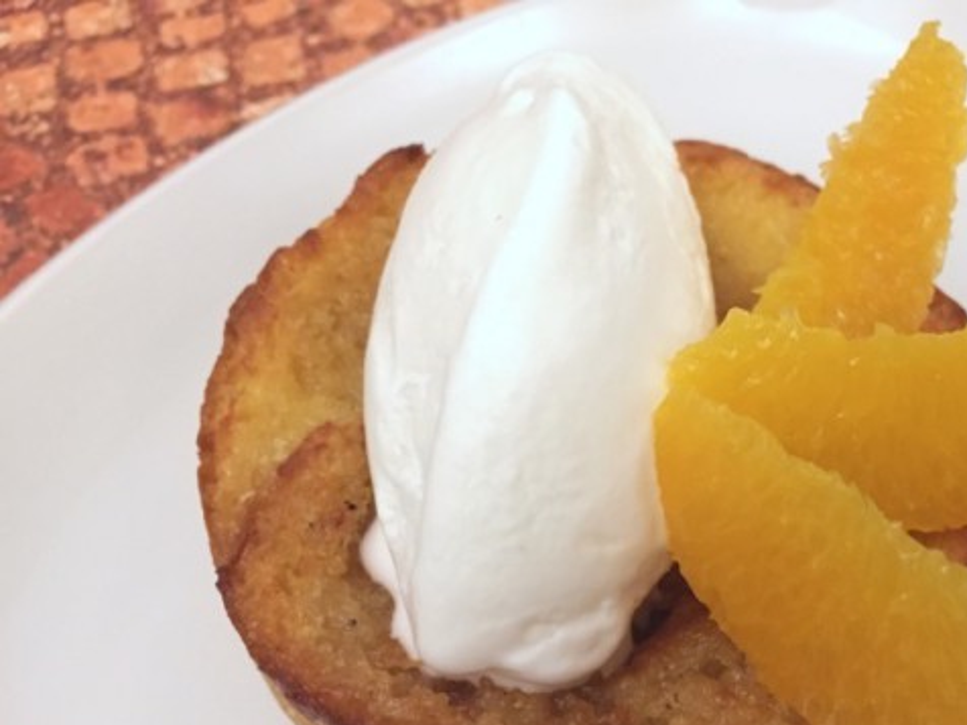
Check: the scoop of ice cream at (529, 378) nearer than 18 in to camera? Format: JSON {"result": true}
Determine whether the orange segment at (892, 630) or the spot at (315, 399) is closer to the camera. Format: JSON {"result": "orange segment at (892, 630)"}
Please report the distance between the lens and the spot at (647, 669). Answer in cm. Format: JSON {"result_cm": 25.3}
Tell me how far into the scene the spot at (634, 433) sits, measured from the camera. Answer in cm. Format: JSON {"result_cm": 23.9}
